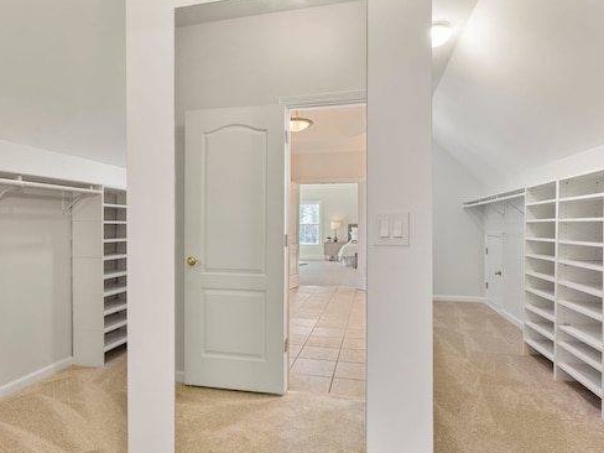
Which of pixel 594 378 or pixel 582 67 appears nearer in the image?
pixel 582 67

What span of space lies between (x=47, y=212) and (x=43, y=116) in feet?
2.00

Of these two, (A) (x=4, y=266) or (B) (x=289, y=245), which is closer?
(B) (x=289, y=245)

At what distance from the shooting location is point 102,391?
89.0 inches

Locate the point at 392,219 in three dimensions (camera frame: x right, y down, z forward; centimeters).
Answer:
(30, -2, 129)

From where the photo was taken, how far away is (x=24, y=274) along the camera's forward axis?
237 centimetres

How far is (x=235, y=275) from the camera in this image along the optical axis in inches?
60.3

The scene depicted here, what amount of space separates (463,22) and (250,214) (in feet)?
6.79

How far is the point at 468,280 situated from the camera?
5.01 m

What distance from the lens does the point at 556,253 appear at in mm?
2914

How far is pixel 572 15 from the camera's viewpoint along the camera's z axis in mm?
1891

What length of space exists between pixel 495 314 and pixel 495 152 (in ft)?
6.14

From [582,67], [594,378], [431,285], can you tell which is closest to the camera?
[431,285]

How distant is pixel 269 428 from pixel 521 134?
10.2 feet

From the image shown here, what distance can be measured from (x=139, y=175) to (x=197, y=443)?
114 cm

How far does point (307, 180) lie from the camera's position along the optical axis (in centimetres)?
155

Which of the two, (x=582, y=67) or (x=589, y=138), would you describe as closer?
(x=582, y=67)

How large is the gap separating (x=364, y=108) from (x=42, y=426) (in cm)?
241

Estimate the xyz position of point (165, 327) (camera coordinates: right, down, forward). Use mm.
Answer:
(-555, 407, 1473)

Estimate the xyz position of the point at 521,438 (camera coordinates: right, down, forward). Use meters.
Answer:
(1.19, 1.16, 2.11)

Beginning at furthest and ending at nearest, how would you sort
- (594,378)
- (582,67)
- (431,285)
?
1. (594,378)
2. (582,67)
3. (431,285)

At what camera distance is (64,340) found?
237 cm

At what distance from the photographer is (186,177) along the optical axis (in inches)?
59.8
